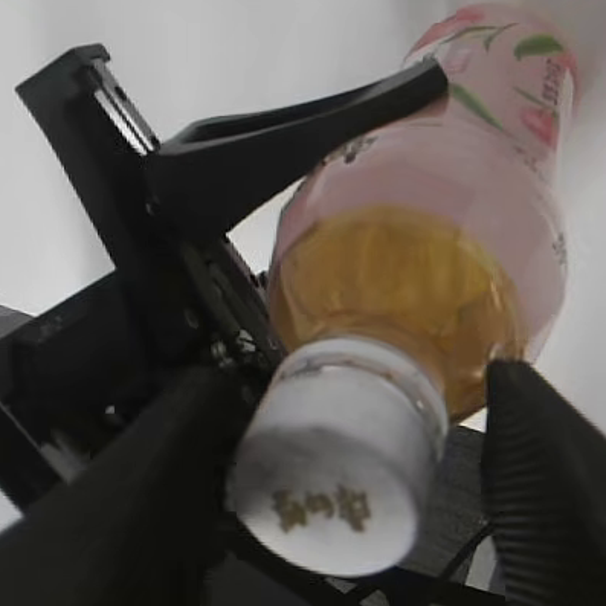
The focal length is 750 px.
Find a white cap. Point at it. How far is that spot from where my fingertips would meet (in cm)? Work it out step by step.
Where the fingertips would meet: at (355, 420), depth ≈ 12.1 cm
White cap: at (339, 451), depth ≈ 10.1 cm
Ahead = object depth − fingertip depth = 10.1 − 12.1 = -2.0 cm
Right of the fingertips ≈ -0.2 cm
Down from the fingertips ≈ 0.0 cm
Straight-line distance = √(ahead² + right² + down²) = √((-2.0)² + (-0.2)² + 0.0²) = 2.0 cm
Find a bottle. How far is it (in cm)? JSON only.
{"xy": [417, 269], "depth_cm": 12.8}
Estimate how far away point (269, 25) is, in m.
0.346
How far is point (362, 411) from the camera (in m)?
0.103
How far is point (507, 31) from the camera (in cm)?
24.8
